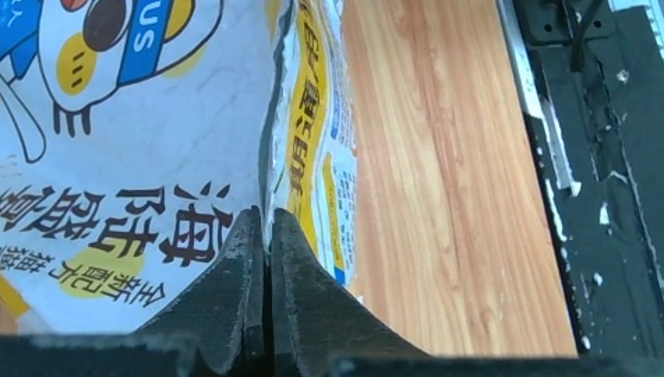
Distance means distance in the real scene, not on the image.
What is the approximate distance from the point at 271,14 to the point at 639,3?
1.352 ft

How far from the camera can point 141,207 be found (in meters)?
0.183

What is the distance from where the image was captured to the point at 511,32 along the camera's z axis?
450 mm

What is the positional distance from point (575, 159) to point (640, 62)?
97 mm

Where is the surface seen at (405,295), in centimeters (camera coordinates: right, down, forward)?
(4.5, 6.7, 39.5)

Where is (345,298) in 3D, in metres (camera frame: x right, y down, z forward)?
(0.002, 0.017, 0.095)

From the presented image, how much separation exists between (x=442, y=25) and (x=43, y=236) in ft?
1.096

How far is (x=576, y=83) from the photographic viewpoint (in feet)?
1.485

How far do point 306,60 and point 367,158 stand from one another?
239 mm

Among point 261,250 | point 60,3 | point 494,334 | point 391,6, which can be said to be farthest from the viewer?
point 391,6

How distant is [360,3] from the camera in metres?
0.428

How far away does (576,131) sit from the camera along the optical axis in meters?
0.445

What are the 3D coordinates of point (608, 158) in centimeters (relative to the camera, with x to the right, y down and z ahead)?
(19.4, -2.2, 44.5)

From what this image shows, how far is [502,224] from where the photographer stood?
41.9cm

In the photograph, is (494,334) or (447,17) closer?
(494,334)

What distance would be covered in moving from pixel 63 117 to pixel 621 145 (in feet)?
1.262

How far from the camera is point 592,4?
45.3 cm

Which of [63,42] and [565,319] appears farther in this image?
[565,319]

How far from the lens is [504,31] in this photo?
0.451 meters

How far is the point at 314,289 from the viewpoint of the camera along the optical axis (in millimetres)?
97

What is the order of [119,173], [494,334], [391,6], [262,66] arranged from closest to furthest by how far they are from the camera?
[262,66]
[119,173]
[494,334]
[391,6]

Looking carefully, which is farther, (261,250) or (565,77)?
(565,77)

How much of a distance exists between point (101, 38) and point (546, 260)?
327mm
